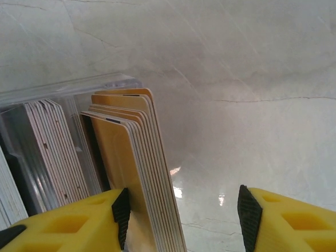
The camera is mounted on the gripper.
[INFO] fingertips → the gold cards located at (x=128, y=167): 2.7 cm
